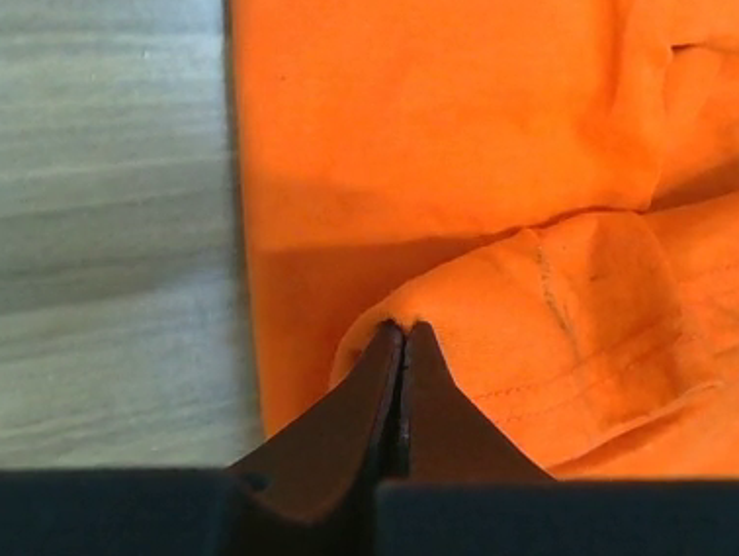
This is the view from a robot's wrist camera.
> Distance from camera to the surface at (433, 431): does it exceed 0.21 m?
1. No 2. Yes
1
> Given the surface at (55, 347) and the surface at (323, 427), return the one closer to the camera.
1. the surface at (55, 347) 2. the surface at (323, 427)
2
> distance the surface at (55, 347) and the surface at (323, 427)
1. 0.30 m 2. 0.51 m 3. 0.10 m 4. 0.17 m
3
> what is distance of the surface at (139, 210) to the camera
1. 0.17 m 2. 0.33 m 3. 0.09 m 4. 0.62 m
1
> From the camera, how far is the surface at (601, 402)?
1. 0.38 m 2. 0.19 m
2
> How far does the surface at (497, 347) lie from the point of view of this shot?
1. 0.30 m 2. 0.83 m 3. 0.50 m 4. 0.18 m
4
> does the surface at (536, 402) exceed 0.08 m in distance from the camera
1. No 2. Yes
2
